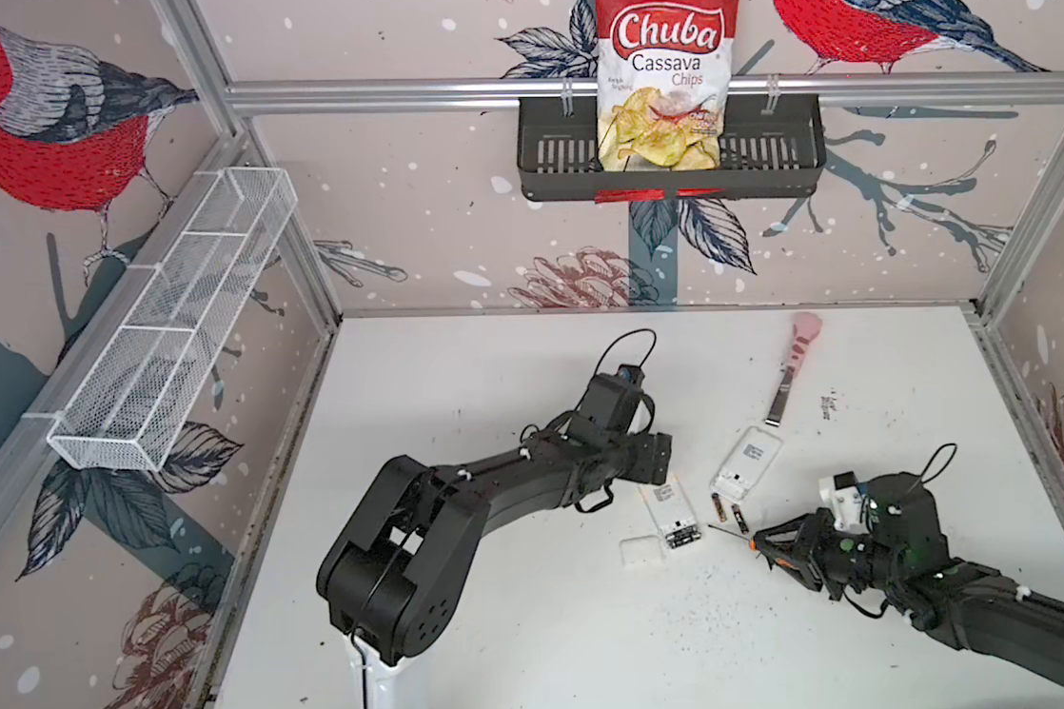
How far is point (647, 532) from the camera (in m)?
0.958
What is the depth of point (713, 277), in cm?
123.5
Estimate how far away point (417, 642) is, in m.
0.512
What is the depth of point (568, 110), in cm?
95.0
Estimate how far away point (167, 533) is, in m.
0.852
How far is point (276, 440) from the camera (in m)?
1.124
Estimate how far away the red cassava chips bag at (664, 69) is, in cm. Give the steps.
Physical span ≈ 17.1 cm
Opposite edges: (596, 69), (732, 69)
Apparent span = 732 − 596 = 136 px
Focal length ≈ 690 px
Depth = focal length × physical span ÷ apparent span = 690 × 17.1 ÷ 136 = 86.8 cm
